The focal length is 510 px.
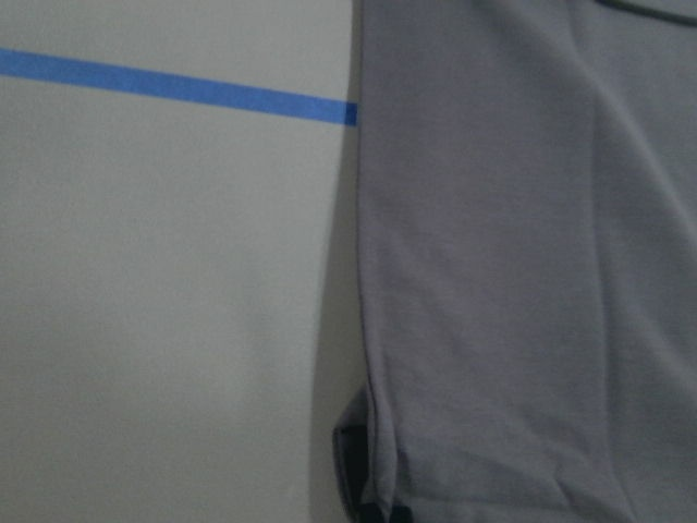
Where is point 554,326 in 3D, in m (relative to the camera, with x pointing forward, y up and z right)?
(0.201, -0.025, 0.082)

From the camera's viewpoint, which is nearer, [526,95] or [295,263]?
[295,263]

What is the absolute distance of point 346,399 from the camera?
174 mm

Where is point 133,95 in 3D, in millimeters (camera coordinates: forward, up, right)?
(182, 61, -77)

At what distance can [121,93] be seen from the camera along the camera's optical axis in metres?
0.181

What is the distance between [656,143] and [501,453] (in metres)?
0.161

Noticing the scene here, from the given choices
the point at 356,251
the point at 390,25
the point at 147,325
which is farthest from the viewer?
the point at 390,25

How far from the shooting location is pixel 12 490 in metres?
0.145

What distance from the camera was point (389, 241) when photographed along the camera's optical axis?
19.1 centimetres

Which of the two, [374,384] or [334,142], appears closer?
[374,384]

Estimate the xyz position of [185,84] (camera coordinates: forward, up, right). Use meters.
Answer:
(0.187, 0.066, -0.060)

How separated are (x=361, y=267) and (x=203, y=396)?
0.070m

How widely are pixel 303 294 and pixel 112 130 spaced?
0.289 feet

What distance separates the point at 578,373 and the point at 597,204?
7.3 centimetres

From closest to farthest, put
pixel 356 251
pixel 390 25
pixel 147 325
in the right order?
1. pixel 147 325
2. pixel 356 251
3. pixel 390 25

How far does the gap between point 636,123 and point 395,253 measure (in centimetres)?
13.8

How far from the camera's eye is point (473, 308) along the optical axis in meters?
0.194

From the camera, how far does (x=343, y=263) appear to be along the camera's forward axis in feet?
0.607

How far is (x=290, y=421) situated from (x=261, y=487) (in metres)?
0.022

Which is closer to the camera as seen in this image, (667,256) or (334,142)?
(334,142)

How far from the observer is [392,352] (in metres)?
0.182

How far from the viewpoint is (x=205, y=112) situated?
18.7cm

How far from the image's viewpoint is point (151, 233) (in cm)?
17.2
